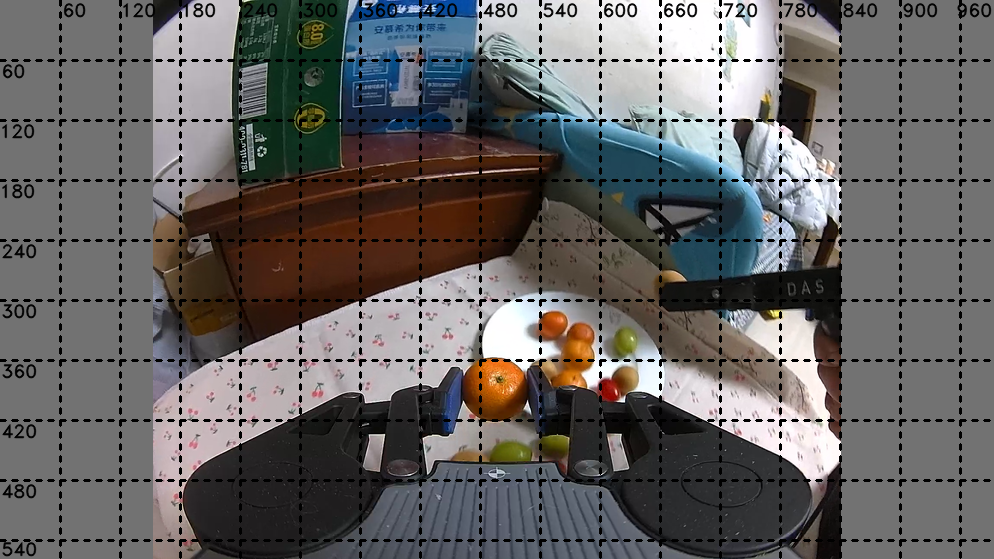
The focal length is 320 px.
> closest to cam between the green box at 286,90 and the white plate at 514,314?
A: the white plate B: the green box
B
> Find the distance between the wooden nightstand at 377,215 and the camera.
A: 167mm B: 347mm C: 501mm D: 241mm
B
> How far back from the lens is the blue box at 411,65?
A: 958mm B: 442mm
B
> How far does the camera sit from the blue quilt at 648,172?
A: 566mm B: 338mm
B
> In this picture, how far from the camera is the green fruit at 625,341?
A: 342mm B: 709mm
A
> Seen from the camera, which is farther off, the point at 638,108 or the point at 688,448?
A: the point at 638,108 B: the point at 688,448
A
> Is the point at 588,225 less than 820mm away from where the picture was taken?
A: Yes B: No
A
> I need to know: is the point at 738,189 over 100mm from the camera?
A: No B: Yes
B
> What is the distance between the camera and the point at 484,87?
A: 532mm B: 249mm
A
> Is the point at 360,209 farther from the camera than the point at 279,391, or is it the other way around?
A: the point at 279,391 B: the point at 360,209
B
